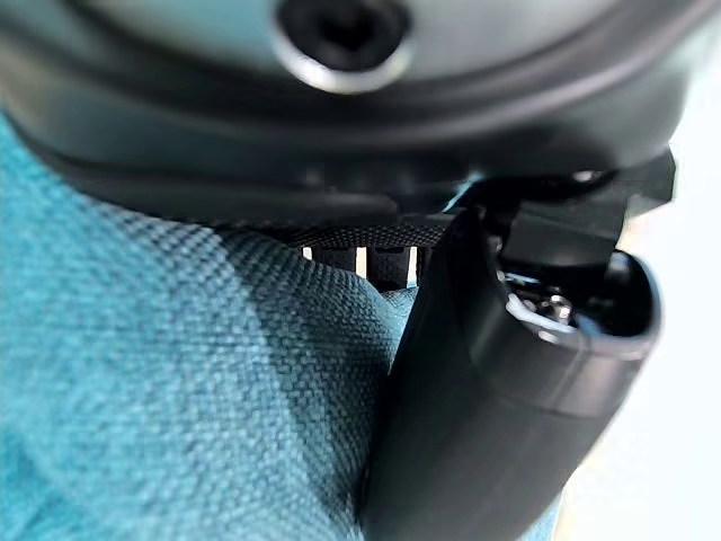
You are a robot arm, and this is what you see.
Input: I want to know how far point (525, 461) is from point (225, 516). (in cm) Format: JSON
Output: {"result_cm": 5.8}
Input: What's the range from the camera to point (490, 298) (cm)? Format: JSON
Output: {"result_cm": 6.1}
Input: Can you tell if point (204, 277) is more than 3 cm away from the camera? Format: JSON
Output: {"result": true}
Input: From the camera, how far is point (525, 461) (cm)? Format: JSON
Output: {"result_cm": 6.8}
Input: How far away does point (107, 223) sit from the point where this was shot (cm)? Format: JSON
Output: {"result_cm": 5.7}
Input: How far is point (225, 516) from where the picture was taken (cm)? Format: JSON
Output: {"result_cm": 6.3}
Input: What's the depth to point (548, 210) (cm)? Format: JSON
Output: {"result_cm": 6.3}
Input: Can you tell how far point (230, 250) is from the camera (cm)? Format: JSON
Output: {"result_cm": 7.0}
